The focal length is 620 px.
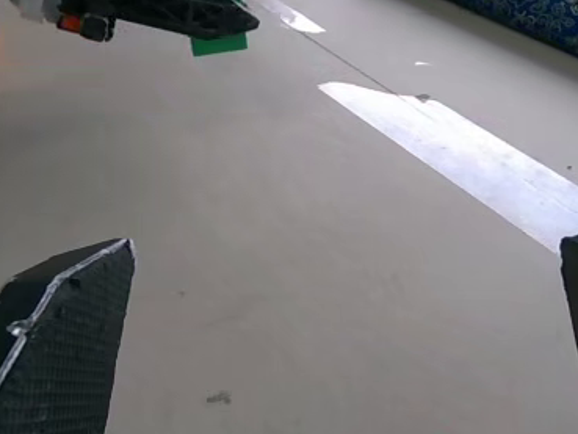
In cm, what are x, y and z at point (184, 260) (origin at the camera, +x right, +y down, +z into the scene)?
(-4.5, 1.9, 26.9)

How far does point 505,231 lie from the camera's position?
0.296 meters

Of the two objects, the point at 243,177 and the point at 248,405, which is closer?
the point at 248,405

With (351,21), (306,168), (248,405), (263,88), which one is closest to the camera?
(248,405)

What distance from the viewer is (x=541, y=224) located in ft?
0.989

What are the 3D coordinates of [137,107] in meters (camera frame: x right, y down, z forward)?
(-0.088, -0.064, 0.356)

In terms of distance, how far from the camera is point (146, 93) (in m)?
0.369

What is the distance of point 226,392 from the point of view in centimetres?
22.2

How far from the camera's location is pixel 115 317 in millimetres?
93

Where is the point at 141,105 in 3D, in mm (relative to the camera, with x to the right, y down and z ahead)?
(-86, -65, 358)

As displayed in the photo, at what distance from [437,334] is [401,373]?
0.026 meters

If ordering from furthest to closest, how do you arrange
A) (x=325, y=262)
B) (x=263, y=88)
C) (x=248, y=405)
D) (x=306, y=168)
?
1. (x=263, y=88)
2. (x=306, y=168)
3. (x=325, y=262)
4. (x=248, y=405)

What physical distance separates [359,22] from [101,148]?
0.237m

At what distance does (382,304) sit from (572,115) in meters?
0.218

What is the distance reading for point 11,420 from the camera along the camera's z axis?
6.3 centimetres

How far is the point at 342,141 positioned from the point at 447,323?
13.2 centimetres

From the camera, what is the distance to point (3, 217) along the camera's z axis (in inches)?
11.13

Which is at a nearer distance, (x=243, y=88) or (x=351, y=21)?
(x=243, y=88)

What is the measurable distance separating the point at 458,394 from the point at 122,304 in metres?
0.164

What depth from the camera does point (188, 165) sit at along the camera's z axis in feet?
1.046

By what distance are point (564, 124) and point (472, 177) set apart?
0.097 m

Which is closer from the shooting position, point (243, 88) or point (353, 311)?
point (353, 311)

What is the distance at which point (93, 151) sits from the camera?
0.323m
